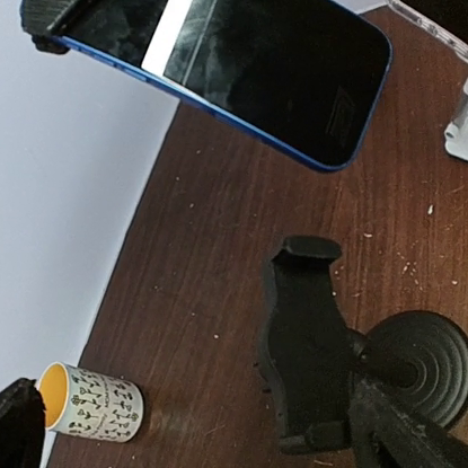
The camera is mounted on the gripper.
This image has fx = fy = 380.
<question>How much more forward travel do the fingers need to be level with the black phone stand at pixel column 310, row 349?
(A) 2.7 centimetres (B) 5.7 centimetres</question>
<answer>(A) 2.7 centimetres</answer>
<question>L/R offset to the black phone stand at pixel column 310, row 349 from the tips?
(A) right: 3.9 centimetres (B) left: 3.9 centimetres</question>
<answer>(A) right: 3.9 centimetres</answer>
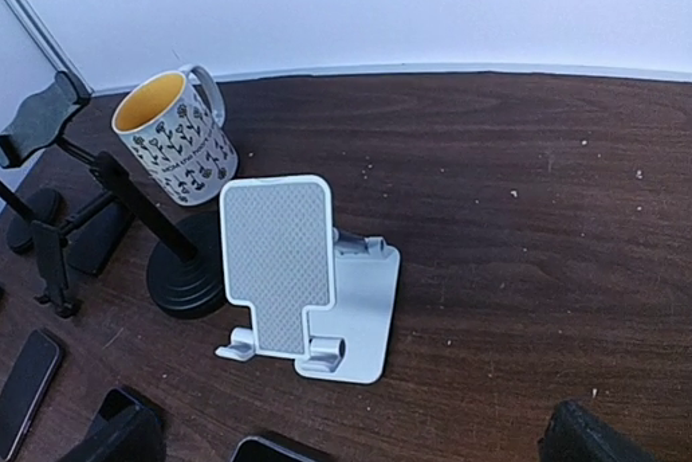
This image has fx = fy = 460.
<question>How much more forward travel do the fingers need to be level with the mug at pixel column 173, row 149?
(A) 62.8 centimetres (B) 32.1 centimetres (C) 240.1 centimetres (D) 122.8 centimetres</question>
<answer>(B) 32.1 centimetres</answer>
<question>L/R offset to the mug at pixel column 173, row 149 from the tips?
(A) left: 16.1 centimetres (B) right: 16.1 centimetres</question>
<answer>(A) left: 16.1 centimetres</answer>
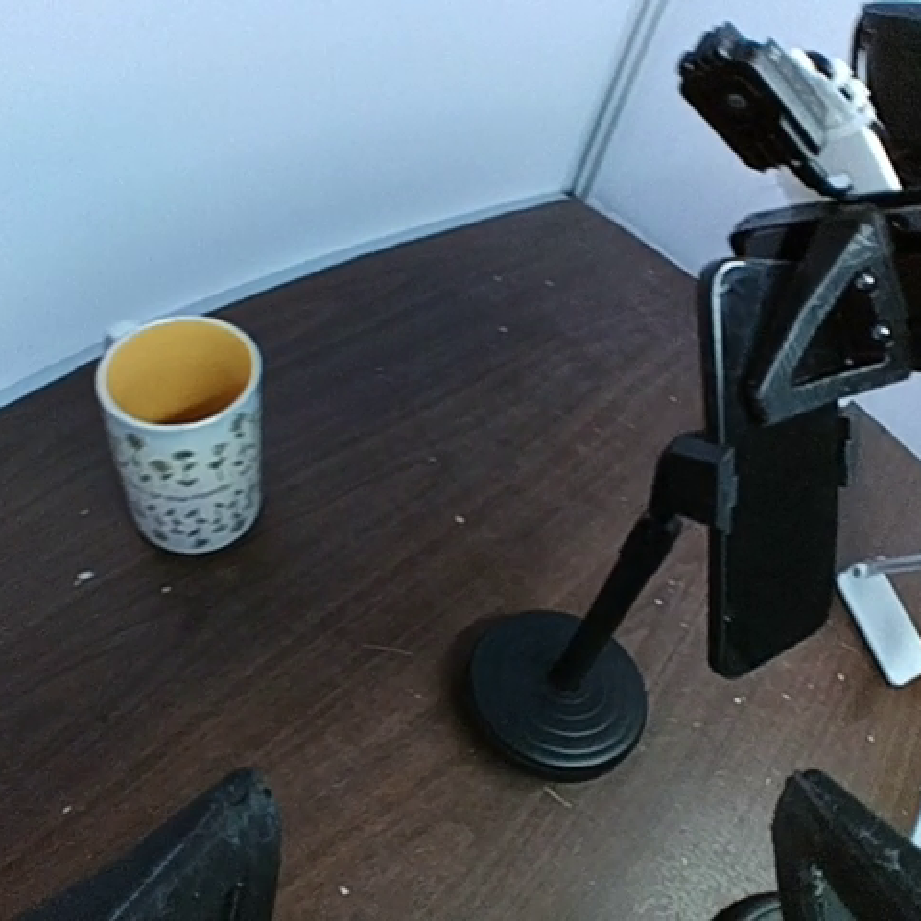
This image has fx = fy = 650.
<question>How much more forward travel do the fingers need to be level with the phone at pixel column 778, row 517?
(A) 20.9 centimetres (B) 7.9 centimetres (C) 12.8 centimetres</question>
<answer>(C) 12.8 centimetres</answer>
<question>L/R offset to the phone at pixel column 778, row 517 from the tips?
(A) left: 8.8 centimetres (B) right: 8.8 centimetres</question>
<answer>(B) right: 8.8 centimetres</answer>
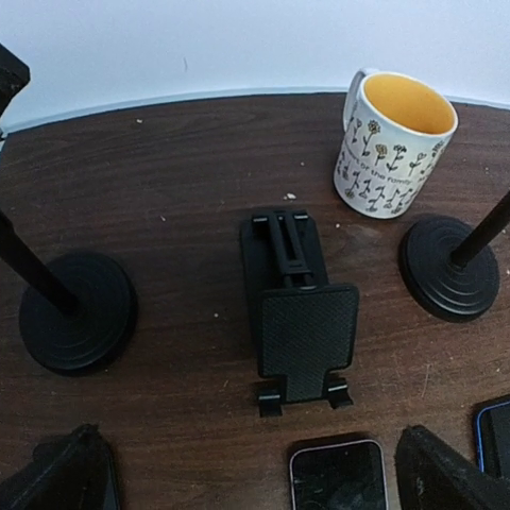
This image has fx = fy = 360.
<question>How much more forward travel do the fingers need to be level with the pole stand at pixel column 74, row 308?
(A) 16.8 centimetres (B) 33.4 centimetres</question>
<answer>(A) 16.8 centimetres</answer>
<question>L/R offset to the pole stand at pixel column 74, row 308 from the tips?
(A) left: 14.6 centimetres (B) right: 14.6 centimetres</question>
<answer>(A) left: 14.6 centimetres</answer>
